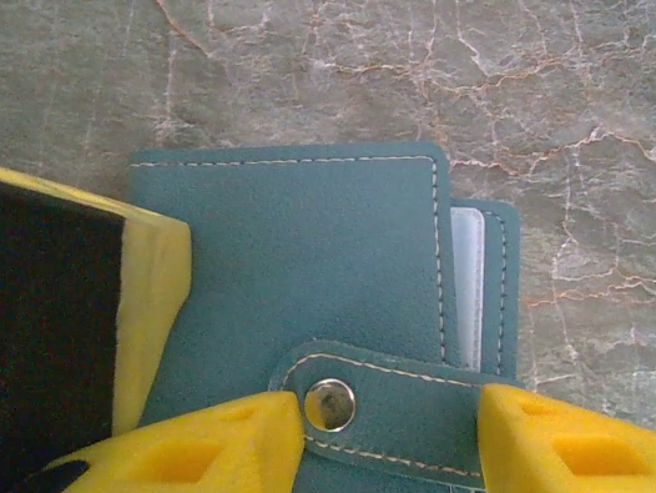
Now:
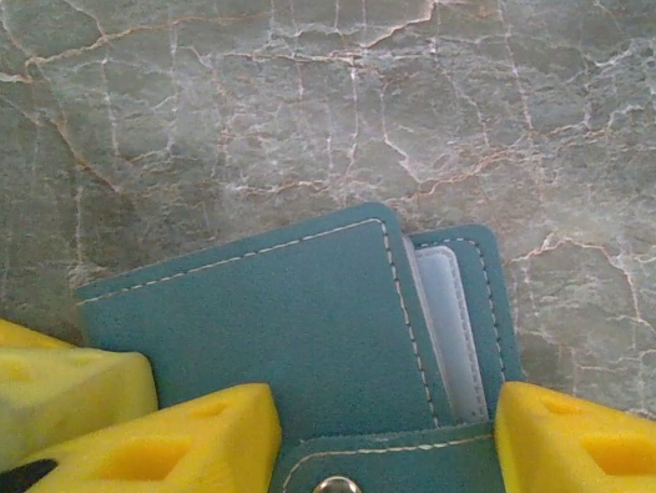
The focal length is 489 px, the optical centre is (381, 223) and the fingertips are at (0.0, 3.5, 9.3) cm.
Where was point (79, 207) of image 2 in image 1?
[170, 68]
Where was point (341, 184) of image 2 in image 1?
[419, 70]
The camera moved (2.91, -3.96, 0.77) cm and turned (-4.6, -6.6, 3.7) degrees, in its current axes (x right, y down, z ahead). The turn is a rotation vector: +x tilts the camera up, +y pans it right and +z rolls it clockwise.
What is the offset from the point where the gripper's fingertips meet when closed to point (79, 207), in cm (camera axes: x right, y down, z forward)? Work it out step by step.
Same point in image 1: (170, 68)
Lens distortion: small
Without the rotation = (170, 68) rotated by (4.6, 6.6, -3.7) degrees = (219, 43)
Shift in y = 43 - 207 = -164 px
Pixels from centre = 43 - 223 = -180 px
Depth = (focal length × move down - pixels from centre × move ahead) / shift = (489 × (-3.96) - (-180) × 0.77) / (-164) = (-1936.44 - (-138.6)) / (-164) = -1797.84 / (-164) = 11.0 cm
Right of the camera = (x - centre x) × depth / focal length = (79 - 381) × 11.0 / 489 = -6.8 cm
Down from the camera = (y - centre y) × depth / focal length = (207 - 223) × 11.0 / 489 = -0.4 cm
From the fingertips = (right, down, depth) - fingertips = (-6.8, -0.4, 11.0) - (0.0, 3.5, 9.3) = (-6.8, -3.9, 1.7) cm
Between the fingers? no
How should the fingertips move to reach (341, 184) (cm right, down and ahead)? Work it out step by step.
Same point in image 1: (419, 70)
Lens distortion: small
Without the rotation = (419, 70) rotated by (4.6, 6.6, -3.7) degrees = (467, 19)
Shift in y = 19 - 184 = -165 px
Pixels from centre = 19 - 223 = -204 px
Depth = (focal length × move down - pixels from centre × move ahead) / shift = (489 × (-3.96) - (-204) × 0.77) / (-165) = (-1936.44 - (-157.08)) / (-165) = -1779.36 / (-165) = 10.8 cm
Right of the camera = (x - centre x) × depth / focal length = (341 - 381) × 10.8 / 489 = -0.9 cm
Down from the camera = (y - centre y) × depth / focal length = (184 - 223) × 10.8 / 489 = -0.9 cm
From the fingertips = (right, down, depth) - fingertips = (-0.9, -0.9, 10.8) - (0.0, 3.5, 9.3) = (-0.9, -4.4, 1.5) cm
Between the fingers? no
